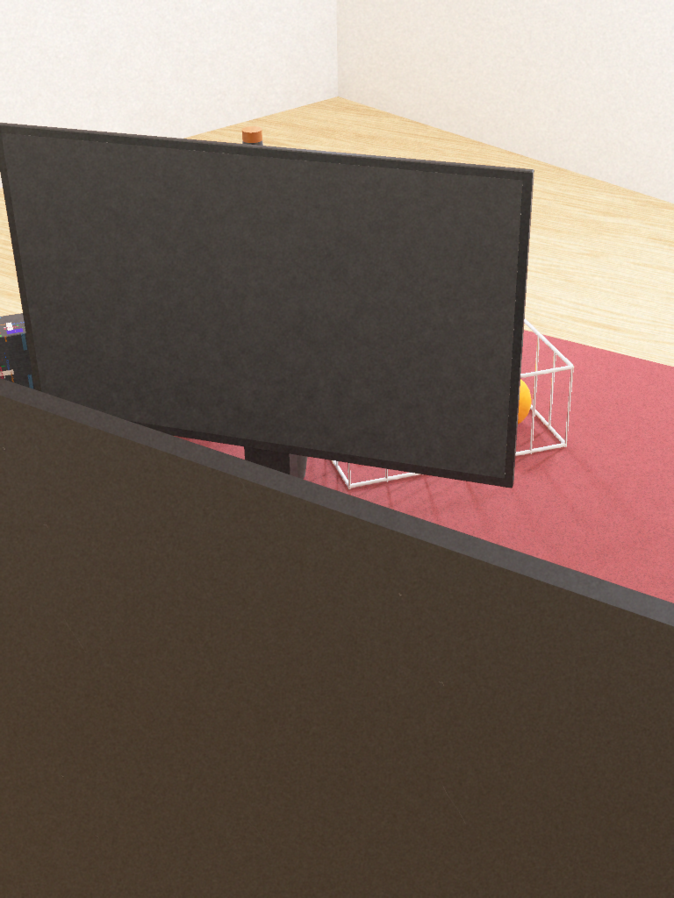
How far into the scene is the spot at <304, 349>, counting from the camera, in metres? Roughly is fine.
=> 1.4 m.
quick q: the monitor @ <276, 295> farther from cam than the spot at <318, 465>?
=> No.
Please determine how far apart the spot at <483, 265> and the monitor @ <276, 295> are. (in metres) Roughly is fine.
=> 0.2 m.
